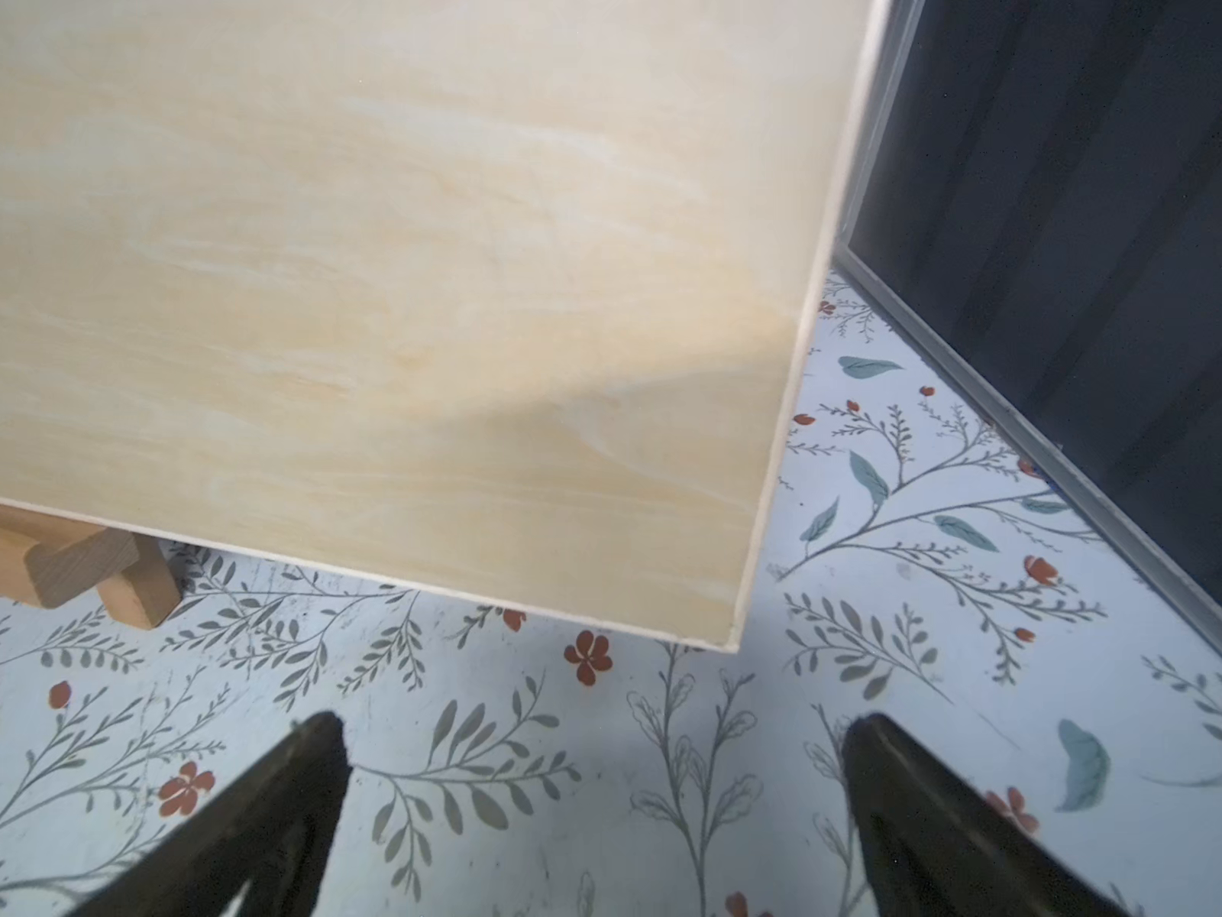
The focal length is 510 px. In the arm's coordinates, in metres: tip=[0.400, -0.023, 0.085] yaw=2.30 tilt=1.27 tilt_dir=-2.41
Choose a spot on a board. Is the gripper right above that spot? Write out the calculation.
Board: at (353, 284)
Spot straight below the gripper: (608, 839)
Gap right in the image ≈ -0.057 m
Gap up in the image ≈ 0.073 m
Image right, in the arm's axes = (cos(yaw), sin(yaw)) = (cos(2.30), sin(2.30)) = (-0.666, 0.746)
Image up, in the arm's axes = (-sin(yaw), cos(yaw)) = (-0.746, -0.666)
Move = gap right · image right + gap up · image up = -0.057 · (-0.666, 0.746) + 0.073 · (-0.746, -0.666) = (-0.016, -0.091) m
Goal = tip + move = (0.400, -0.023) + (-0.016, -0.091) = (0.384, -0.114) m
Distance to move = √((-0.016)² + (-0.091)²) = 0.092 m
Lined up (within 0.02 m)? 0.092 ≥ 0.02, so no
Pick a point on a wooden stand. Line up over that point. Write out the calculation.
Wooden stand: at (27, 555)
Spot straight below the gripper: (608, 839)
Gap right in the image ≈ -0.163 m
Gap up in the image ≈ 0.049 m
Image right, in the arm's axes = (cos(yaw), sin(yaw)) = (cos(2.30), sin(2.30)) = (-0.666, 0.746)
Image up, in the arm's axes = (-sin(yaw), cos(yaw)) = (-0.746, -0.666)
Move = gap right · image right + gap up · image up = -0.163 · (-0.666, 0.746) + 0.049 · (-0.746, -0.666) = (0.072, -0.154) m
Goal = tip + move = (0.400, -0.023) + (0.072, -0.154) = (0.472, -0.177) m
Distance to move = √(0.072² + (-0.154)²) = 0.170 m
Lined up before moving (within 0.02 m)? 0.170 ≥ 0.02, so no
